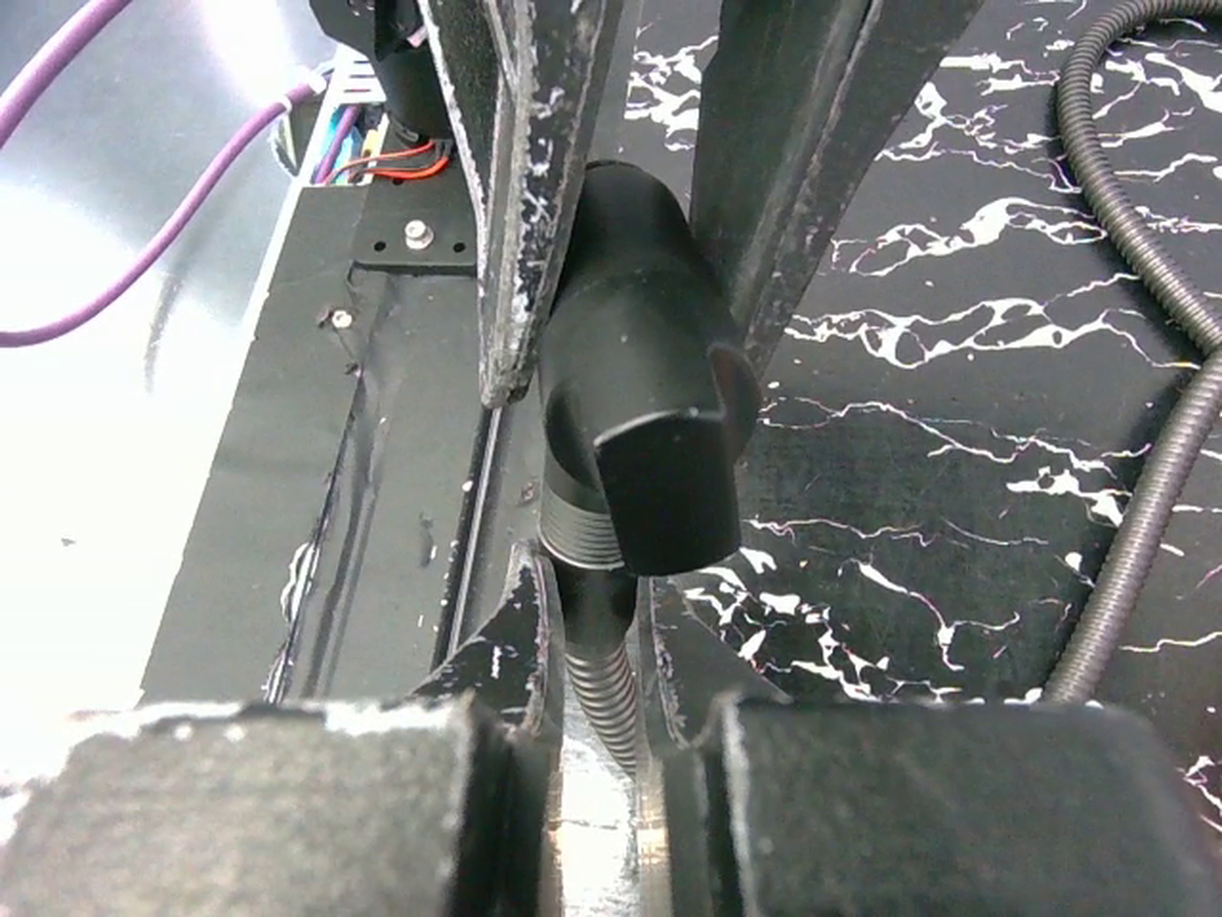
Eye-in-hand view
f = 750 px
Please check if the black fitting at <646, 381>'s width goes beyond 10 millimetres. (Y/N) Y
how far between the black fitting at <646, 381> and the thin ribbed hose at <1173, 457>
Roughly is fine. 286 millimetres
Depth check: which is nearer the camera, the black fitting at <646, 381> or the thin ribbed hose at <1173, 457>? The black fitting
